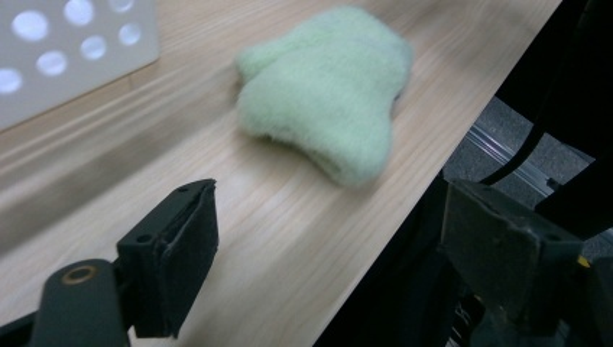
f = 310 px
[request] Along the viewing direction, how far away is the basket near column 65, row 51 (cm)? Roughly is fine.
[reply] 11 centimetres
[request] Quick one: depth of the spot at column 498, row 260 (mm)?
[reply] 72 millimetres
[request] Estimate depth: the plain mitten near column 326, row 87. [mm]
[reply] 131 millimetres
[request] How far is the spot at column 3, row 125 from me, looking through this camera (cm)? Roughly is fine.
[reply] 11 centimetres
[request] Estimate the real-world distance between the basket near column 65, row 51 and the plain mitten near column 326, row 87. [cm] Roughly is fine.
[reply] 10 centimetres
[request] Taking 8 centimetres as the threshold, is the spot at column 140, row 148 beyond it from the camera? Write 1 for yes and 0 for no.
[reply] 1
